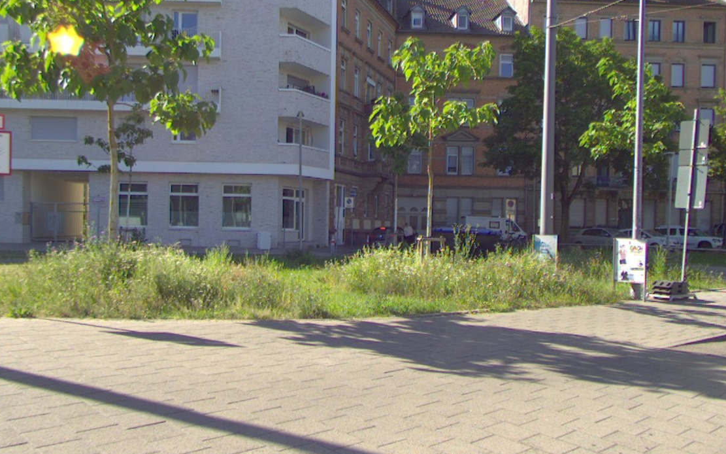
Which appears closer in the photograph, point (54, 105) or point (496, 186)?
point (54, 105)

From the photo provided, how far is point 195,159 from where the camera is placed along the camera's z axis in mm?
33297

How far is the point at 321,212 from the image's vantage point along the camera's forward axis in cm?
3766

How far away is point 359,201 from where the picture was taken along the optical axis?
42475 millimetres

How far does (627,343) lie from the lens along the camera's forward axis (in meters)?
8.54

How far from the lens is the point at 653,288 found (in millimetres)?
15716

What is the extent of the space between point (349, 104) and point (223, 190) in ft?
32.7

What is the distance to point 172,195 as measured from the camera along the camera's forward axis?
3704 centimetres

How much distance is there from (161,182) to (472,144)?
2592 centimetres

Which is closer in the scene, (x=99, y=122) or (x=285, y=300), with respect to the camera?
(x=285, y=300)

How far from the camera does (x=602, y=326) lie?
32.3ft

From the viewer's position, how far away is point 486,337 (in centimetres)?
814

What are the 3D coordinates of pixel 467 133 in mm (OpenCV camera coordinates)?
(7900, -6882, 50640)

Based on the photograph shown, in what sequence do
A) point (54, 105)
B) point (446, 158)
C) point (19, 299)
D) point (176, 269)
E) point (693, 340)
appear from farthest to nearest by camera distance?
1. point (446, 158)
2. point (54, 105)
3. point (176, 269)
4. point (693, 340)
5. point (19, 299)

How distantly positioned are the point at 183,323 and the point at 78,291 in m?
2.35

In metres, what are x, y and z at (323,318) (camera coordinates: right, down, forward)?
(-0.57, 1.23, 9.05)

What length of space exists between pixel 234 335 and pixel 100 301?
248cm

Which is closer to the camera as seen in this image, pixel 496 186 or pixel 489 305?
pixel 489 305

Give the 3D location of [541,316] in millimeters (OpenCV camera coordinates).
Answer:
(2707, 1330, 10215)

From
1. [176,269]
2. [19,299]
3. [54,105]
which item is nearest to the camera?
[19,299]

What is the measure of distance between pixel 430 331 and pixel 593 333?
2327mm

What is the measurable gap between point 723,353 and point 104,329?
7.44 metres

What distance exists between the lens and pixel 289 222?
1544 inches
